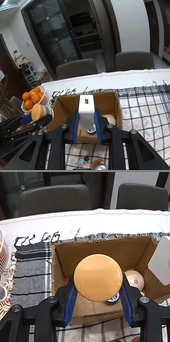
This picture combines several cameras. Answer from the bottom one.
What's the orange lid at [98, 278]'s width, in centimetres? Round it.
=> 4 cm
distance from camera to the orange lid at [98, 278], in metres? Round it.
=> 0.09 m
